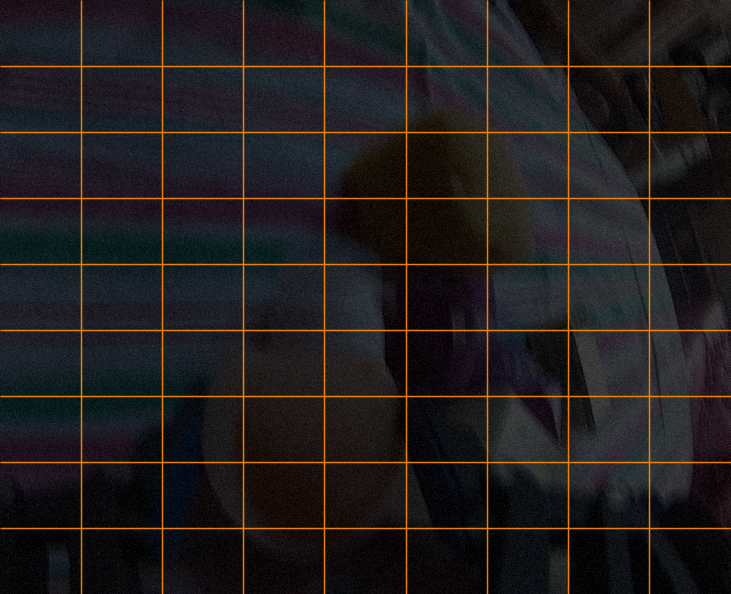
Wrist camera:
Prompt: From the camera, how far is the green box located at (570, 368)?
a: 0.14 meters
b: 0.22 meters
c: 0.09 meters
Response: b

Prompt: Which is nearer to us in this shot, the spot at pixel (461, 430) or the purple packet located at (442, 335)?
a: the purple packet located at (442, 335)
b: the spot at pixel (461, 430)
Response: b

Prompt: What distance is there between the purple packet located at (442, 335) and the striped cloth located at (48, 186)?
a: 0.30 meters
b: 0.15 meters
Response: b

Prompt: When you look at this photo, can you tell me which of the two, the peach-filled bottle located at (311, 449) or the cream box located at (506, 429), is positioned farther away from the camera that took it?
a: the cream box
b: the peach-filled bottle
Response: a

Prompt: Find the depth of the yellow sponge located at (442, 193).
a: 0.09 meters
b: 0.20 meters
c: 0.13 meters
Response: c

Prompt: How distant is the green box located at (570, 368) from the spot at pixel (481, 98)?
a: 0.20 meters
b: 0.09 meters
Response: a

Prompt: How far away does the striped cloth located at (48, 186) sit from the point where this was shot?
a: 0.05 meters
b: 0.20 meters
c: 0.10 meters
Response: c

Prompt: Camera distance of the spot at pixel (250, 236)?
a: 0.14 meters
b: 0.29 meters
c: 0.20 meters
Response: a

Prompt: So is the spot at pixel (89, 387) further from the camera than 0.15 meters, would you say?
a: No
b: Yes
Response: a

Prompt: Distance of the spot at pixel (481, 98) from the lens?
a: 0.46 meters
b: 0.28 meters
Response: b

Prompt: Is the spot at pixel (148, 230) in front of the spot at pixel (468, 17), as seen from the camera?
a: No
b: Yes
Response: b

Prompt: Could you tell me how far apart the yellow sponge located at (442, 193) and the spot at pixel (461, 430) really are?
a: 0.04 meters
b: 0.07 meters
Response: b

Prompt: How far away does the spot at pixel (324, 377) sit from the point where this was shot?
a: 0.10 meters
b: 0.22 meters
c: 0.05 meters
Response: a

